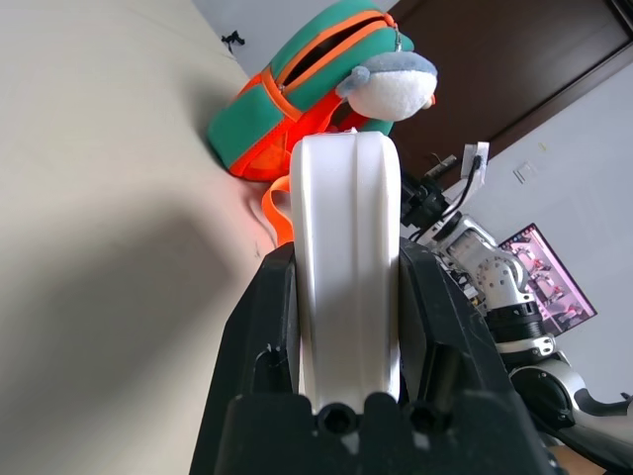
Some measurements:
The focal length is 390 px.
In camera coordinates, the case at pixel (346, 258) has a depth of eleven centimetres.
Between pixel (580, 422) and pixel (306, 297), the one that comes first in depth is pixel (306, 297).
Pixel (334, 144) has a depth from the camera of ten centimetres.
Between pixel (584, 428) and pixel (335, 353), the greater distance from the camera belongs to pixel (584, 428).
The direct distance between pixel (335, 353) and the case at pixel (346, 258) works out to three centimetres.
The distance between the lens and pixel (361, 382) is eleven centimetres.
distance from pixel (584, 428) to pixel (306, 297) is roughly forty-eight centimetres
